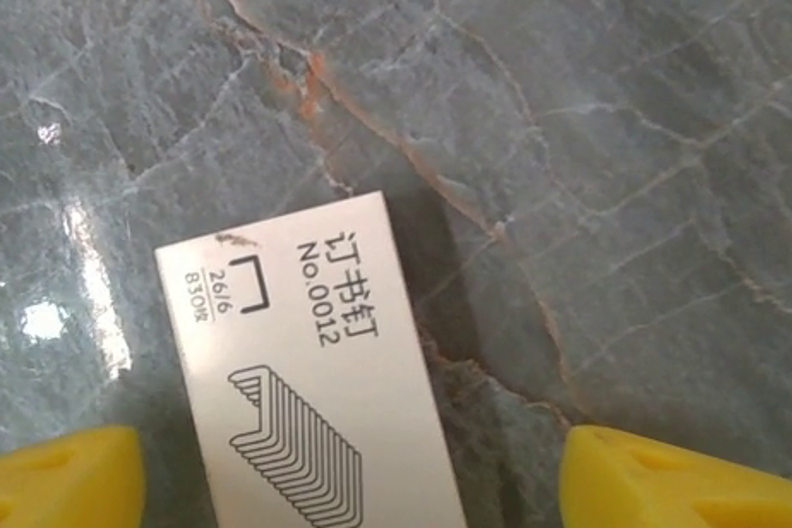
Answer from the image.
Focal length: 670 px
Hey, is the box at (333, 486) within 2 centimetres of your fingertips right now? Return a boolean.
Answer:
true
